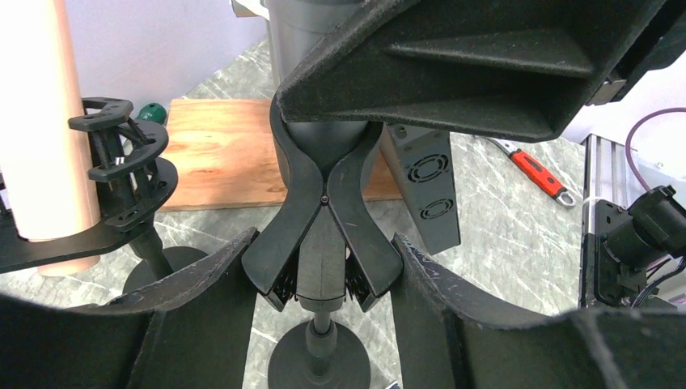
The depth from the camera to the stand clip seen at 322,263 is 0.112 m.
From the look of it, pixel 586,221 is 0.569 m from the camera.
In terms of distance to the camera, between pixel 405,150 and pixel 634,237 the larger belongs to pixel 634,237.
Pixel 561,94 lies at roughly 0.091 m from the camera.
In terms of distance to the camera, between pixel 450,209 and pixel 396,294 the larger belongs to pixel 450,209.
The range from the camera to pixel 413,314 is 0.102 m.
